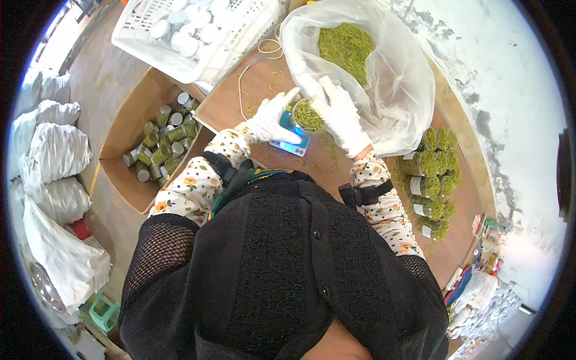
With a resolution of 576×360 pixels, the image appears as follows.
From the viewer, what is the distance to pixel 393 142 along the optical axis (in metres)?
0.468

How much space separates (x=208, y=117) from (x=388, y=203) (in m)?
0.496

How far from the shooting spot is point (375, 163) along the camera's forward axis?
0.331 m

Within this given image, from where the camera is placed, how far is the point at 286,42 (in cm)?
43.0

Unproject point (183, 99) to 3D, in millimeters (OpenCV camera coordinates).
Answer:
(-711, -512, 1002)

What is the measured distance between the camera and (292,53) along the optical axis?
0.433 meters

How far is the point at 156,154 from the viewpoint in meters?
0.852

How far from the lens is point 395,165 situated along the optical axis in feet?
1.953

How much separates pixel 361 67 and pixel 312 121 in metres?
0.352

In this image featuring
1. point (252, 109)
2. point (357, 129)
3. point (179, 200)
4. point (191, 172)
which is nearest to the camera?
point (179, 200)

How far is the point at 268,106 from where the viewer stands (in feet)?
1.368

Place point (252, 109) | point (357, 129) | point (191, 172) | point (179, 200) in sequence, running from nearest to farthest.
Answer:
point (179, 200) → point (191, 172) → point (357, 129) → point (252, 109)

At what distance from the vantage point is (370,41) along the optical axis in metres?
0.498

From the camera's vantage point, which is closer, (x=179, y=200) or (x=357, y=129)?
(x=179, y=200)

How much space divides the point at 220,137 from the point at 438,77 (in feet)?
2.801

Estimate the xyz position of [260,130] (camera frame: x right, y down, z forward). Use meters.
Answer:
(-0.062, -0.095, 0.373)

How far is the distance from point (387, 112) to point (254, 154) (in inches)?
16.22

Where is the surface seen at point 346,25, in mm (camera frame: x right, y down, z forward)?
(193, -513, 451)

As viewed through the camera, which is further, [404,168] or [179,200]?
[404,168]

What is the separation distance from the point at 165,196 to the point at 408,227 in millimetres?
439

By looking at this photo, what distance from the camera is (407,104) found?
0.435m

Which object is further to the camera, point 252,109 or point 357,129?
point 252,109

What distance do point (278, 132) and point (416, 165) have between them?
46.1 cm
